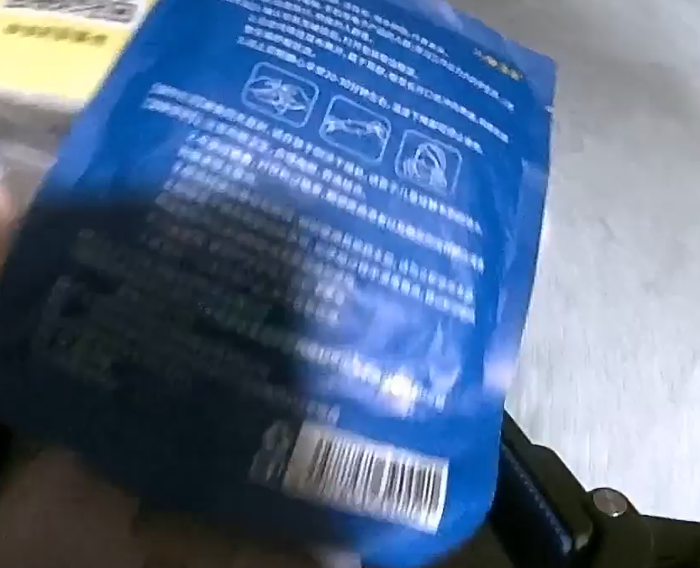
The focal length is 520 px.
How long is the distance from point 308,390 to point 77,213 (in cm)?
4.2

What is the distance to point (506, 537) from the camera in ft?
0.275

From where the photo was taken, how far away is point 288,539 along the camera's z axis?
2.56 inches

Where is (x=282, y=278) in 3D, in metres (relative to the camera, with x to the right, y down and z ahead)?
(-0.010, -0.001, 0.073)

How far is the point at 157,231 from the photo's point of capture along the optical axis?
0.069 m

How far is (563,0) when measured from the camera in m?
0.155

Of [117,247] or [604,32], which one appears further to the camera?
[604,32]

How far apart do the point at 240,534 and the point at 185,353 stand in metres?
0.027

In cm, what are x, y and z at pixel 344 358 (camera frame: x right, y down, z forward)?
(-0.1, 1.1, 7.3)

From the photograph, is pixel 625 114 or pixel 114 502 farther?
pixel 625 114

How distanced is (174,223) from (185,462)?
3.4 centimetres

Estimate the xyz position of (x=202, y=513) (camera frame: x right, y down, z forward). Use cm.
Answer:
(-1.8, 3.1, 6.2)

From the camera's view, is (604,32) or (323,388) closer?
(323,388)

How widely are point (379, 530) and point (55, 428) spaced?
4.7 centimetres

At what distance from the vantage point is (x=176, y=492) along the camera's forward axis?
6.2 cm

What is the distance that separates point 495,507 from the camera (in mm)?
88

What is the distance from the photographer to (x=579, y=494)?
0.077 m

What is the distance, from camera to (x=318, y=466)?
0.223 ft

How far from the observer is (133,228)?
0.068 metres

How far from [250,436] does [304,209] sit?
3.4cm

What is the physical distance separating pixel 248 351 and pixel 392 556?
3.7 centimetres
